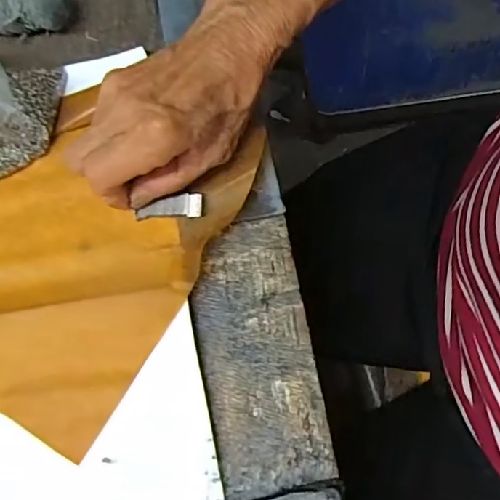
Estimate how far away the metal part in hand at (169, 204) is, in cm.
29.0
